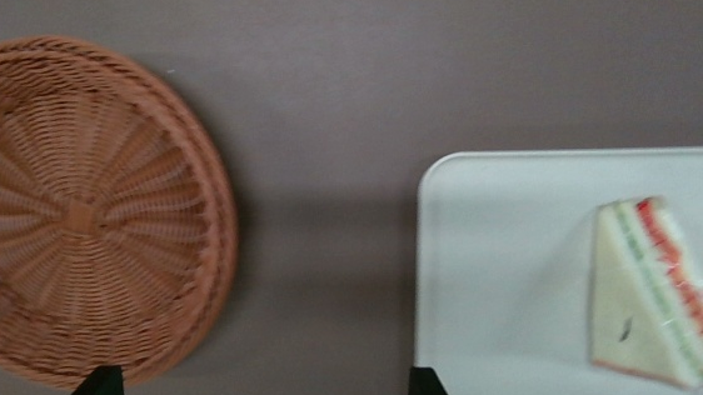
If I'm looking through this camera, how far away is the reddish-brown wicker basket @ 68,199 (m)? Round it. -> 0.43
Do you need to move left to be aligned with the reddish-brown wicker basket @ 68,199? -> yes
